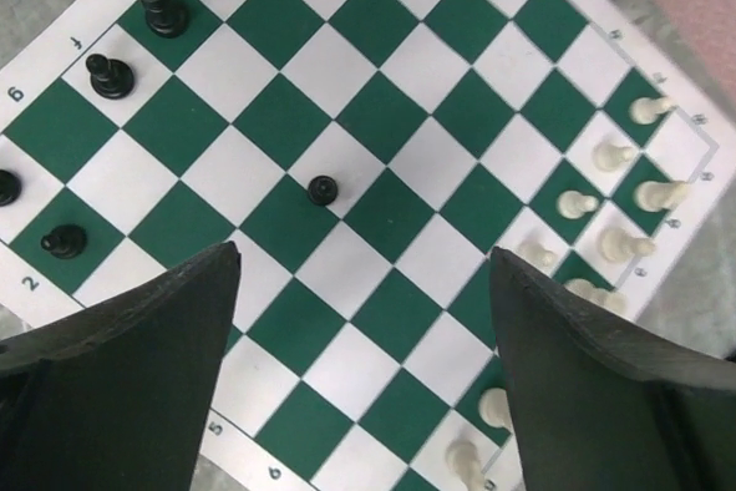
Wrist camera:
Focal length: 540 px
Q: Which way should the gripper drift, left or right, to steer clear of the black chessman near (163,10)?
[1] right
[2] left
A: 1
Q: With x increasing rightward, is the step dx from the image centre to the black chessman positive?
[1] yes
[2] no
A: 2
